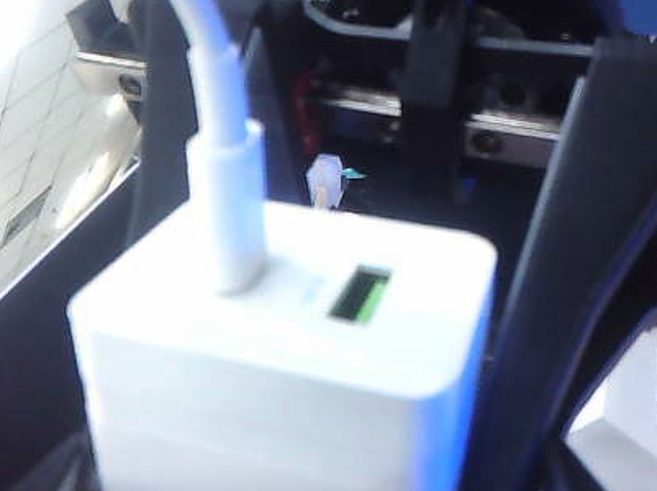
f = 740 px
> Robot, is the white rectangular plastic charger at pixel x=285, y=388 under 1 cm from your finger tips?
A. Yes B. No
B
